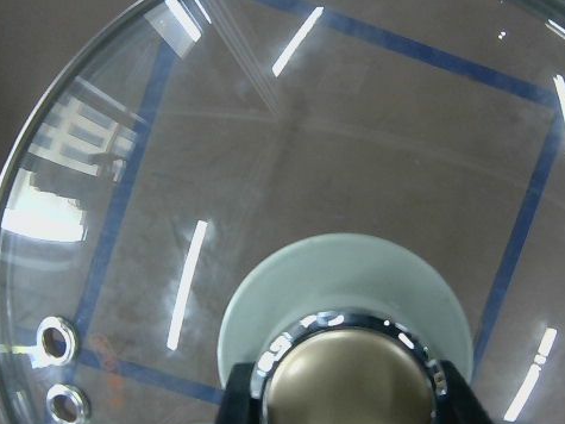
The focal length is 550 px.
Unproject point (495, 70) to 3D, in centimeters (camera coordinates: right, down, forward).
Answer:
(11.5, -7.6, 29.0)

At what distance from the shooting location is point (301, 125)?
0.292 m

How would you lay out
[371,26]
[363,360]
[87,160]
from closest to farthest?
[363,360], [87,160], [371,26]

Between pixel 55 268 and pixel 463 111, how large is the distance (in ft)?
0.721

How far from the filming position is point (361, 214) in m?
0.310

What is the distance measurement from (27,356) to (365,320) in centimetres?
12.6

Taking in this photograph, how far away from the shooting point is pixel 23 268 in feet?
0.645

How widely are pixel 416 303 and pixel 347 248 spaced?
0.080 ft

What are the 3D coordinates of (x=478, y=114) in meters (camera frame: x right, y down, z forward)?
(0.110, -0.054, 0.301)

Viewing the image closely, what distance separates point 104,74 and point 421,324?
0.129 meters

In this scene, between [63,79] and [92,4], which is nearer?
[63,79]

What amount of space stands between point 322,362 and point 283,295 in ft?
0.092

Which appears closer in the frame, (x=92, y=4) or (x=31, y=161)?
(x=31, y=161)

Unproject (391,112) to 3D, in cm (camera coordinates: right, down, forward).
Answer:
(6.0, -5.5, 29.8)

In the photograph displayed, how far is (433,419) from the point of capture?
132 millimetres

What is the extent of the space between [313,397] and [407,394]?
2.2cm

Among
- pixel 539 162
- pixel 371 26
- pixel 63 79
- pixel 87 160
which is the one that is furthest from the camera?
pixel 539 162

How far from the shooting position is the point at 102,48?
17.5 cm

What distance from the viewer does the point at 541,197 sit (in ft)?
1.033

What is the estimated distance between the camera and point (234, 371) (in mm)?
152

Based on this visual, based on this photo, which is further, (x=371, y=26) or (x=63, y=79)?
(x=371, y=26)

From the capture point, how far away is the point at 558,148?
0.299m

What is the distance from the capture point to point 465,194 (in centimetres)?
31.4
